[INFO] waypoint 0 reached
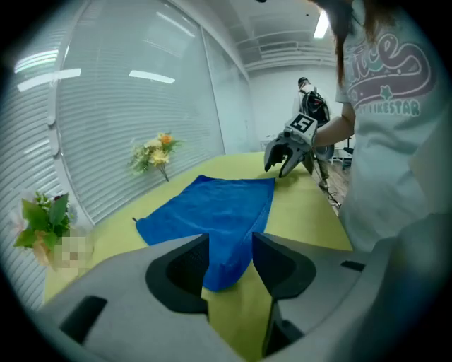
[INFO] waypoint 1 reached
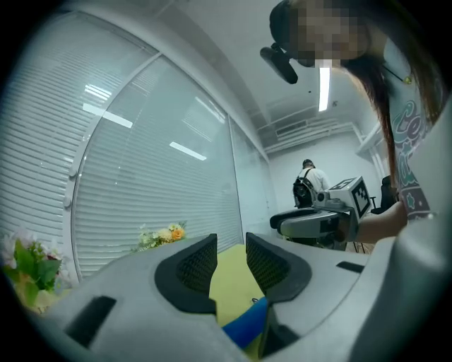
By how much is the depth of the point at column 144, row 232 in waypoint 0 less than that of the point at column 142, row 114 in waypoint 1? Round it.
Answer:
22cm
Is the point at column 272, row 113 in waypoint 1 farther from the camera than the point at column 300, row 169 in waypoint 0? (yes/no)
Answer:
Yes
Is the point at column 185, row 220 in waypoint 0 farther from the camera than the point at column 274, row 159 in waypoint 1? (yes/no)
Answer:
No
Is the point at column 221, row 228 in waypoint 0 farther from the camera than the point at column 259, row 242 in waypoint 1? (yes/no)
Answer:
Yes
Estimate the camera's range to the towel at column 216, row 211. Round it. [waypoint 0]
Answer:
23cm
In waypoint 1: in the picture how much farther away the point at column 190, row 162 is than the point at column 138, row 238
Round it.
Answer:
35cm
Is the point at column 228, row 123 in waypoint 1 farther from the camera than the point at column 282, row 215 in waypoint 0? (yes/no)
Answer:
Yes
